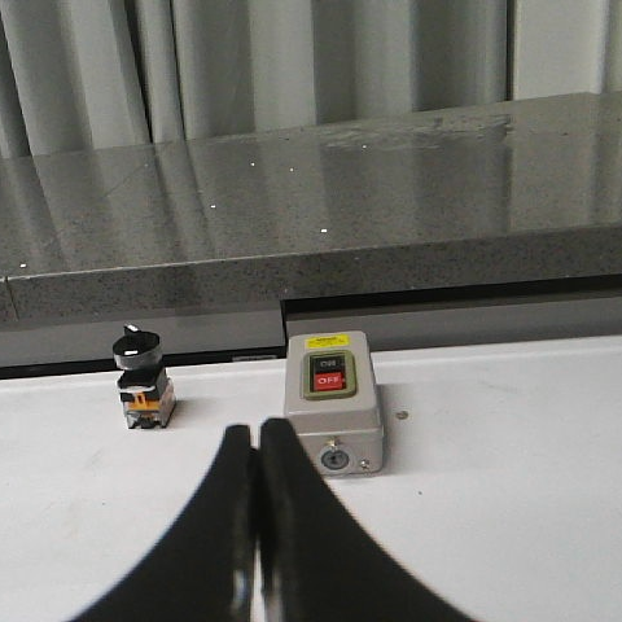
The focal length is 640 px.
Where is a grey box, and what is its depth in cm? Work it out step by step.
Pixel: (333, 403)
Edge pixels: (283, 407), (379, 401)
Size in the image = √((379 − 283)² + (407 − 401)²) = 96 px
True size ≈ 5.7 cm
Depth = focal length × true size / size in the image = 640 × 5.7 / 96 = 38.0 cm
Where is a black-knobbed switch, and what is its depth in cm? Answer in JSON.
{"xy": [140, 379], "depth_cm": 45.1}
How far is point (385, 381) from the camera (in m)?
0.49
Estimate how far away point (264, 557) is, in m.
0.09
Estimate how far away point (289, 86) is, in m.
1.07
